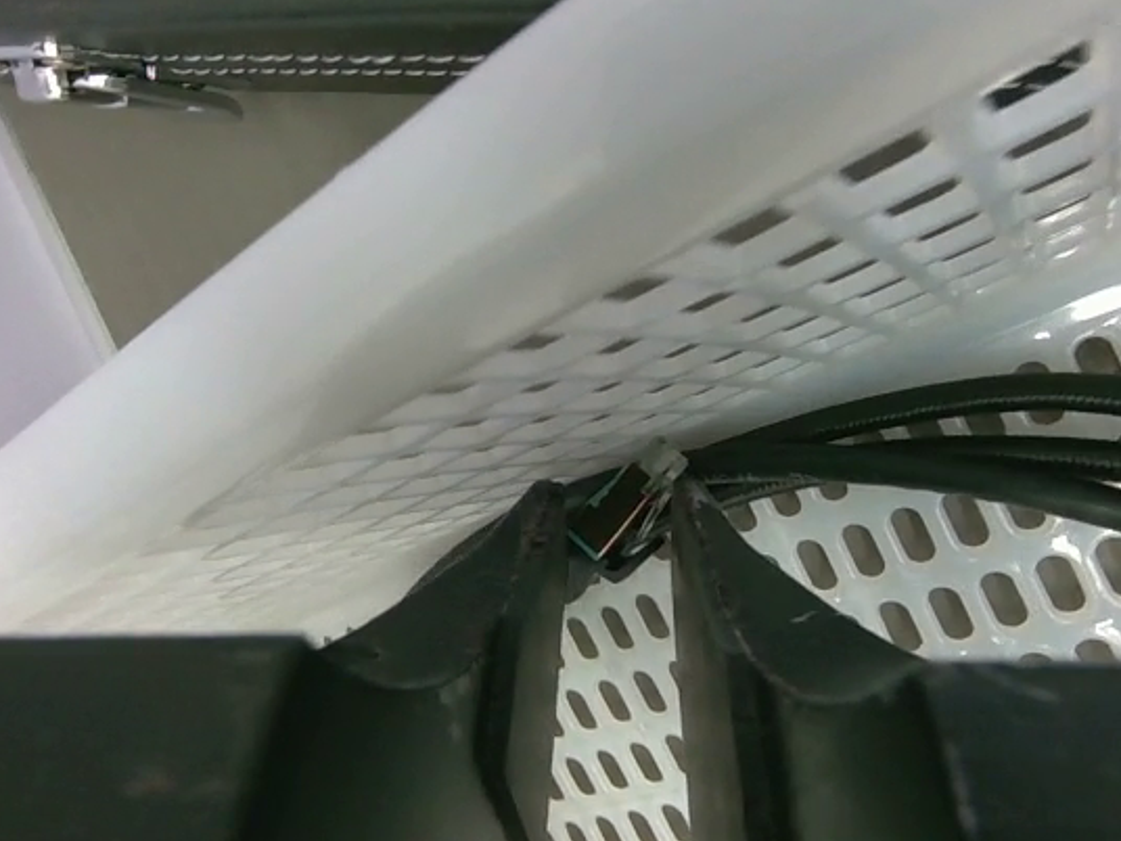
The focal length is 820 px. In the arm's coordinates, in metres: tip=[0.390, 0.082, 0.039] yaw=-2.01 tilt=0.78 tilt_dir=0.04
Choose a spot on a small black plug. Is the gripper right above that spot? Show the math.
Small black plug: pixel (638, 498)
Going straight down, the gripper lands at: (641, 484)
Gap right in the picture ~ -0.001 m
Gap up in the picture ~ -0.004 m
Picture right, in the arm's axes = (cos(yaw), sin(yaw)) = (cos(-2.01), sin(-2.01)) = (-0.425, -0.905)
Picture up, in the arm's axes = (-sin(yaw), cos(yaw)) = (0.905, -0.425)
Move = gap right * picture right + gap up * picture up = -0.001 * (-0.425, -0.905) + (-0.004) * (0.905, -0.425) = (-0.003, 0.003) m
Target = tip + move = (0.390, 0.082) + (-0.003, 0.003) = (0.387, 0.085) m
Distance to move = sqrt((-0.003)**2 + 0.003**2) = 0.004 m
Lined up (within 0.02 m)? 0.004 < 0.02, so yes
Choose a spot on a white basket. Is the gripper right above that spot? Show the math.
White basket: pixel (561, 249)
Going straight down, the gripper lands at: (641, 484)
Gap right in the picture ~ 0.026 m (measured in the arm's xy plane; from this camera angle, the point appears left of the landing spot)
Gap up in the picture ~ 0.046 m
Picture right, in the arm's axes = (cos(yaw), sin(yaw)) = (cos(-2.01), sin(-2.01)) = (-0.425, -0.905)
Picture up, in the arm's axes = (-sin(yaw), cos(yaw)) = (0.905, -0.425)
Move = gap right * picture right + gap up * picture up = 0.026 * (-0.425, -0.905) + 0.046 * (0.905, -0.425) = (0.031, -0.043) m
Target = tip + move = (0.390, 0.082) + (0.031, -0.043) = (0.421, 0.039) m
Distance to move = sqrt(0.031**2 + (-0.043)**2) = 0.053 m
Lined up (within 0.02 m)? 0.053 >= 0.02, so no
